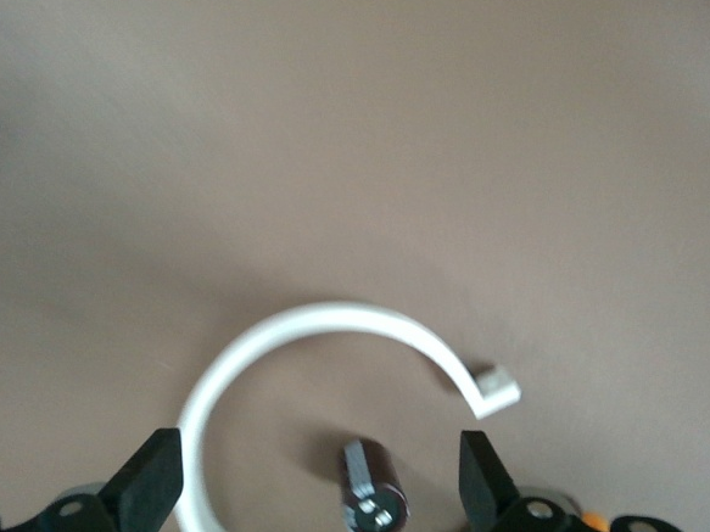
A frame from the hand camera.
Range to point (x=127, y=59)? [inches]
8.9
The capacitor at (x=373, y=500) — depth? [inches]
7.9
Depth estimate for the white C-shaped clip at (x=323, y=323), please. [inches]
8.7
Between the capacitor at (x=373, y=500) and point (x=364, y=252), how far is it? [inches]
4.5
